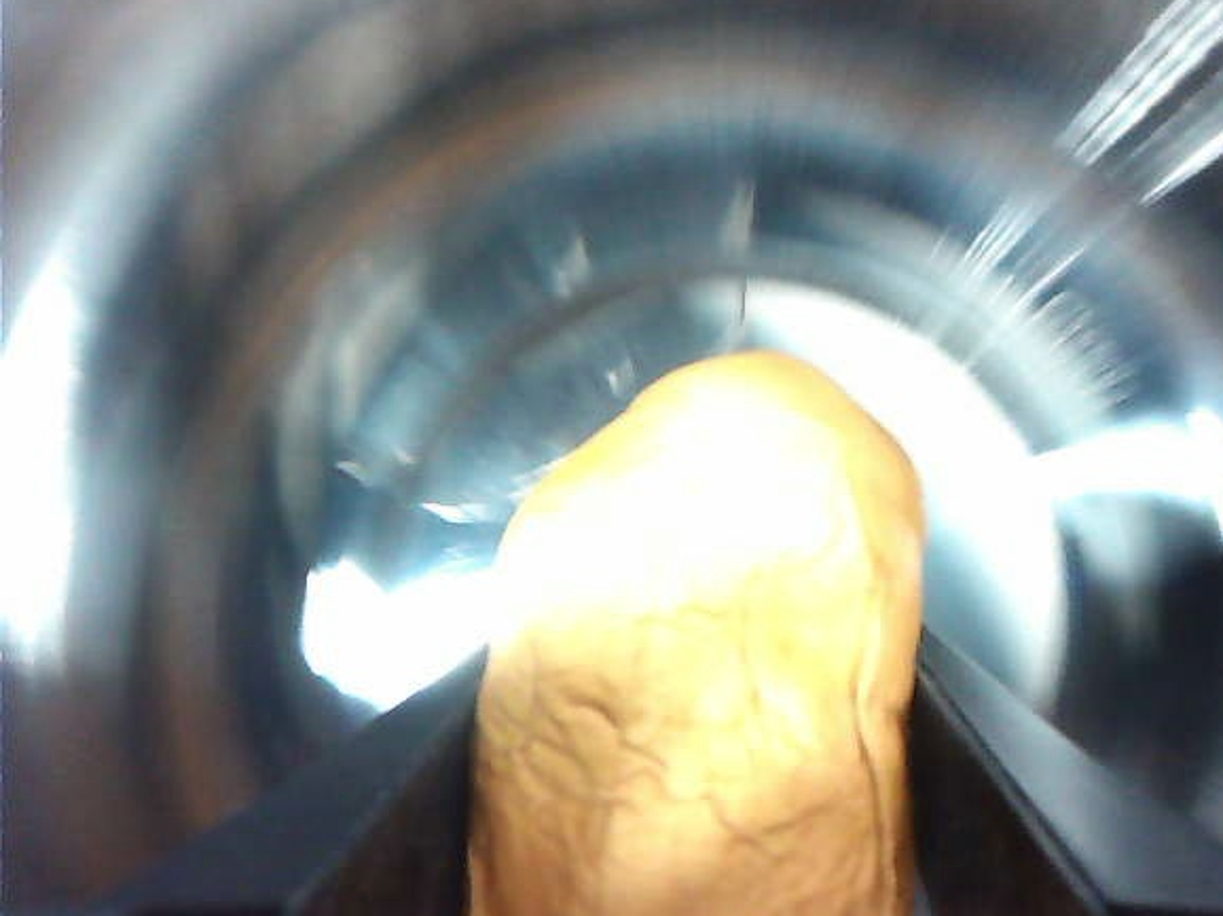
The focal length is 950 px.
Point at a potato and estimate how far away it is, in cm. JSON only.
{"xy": [699, 690], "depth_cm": 8.2}
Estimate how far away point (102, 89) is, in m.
0.12
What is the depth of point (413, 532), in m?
0.19
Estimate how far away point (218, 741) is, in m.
0.17
